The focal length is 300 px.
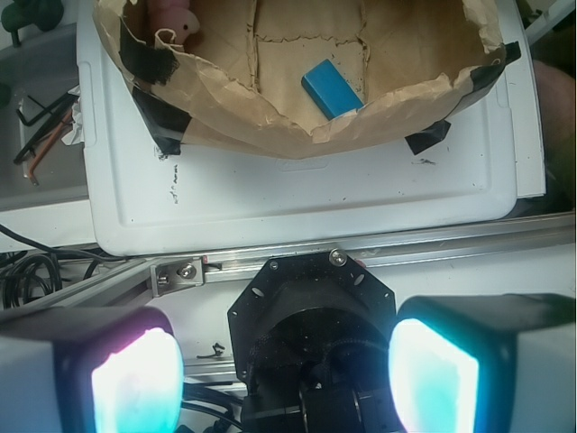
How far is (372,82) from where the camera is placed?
0.274m

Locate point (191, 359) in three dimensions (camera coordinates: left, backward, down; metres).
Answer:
(0.079, -0.279, 0.133)

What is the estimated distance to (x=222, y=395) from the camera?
274 mm

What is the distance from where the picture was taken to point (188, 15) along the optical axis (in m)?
0.256

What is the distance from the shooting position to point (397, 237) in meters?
0.272

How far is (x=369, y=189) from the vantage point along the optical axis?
276mm

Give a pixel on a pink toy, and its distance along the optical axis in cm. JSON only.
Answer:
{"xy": [172, 18], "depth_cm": 25.0}

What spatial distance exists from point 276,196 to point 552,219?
27.1 cm

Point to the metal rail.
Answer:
(361, 257)

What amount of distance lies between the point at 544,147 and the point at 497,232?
10.1 cm

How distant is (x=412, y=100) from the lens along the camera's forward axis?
0.156 meters

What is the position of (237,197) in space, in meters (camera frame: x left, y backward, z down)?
(0.035, -0.282, -0.022)

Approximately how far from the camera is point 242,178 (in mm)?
282

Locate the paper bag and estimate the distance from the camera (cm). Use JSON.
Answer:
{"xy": [226, 100], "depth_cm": 15.4}

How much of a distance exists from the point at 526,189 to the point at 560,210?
0.044 m

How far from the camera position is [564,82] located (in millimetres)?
270

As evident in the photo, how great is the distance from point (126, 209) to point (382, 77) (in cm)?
27.6

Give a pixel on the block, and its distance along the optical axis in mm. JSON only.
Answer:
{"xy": [333, 88], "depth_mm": 268}
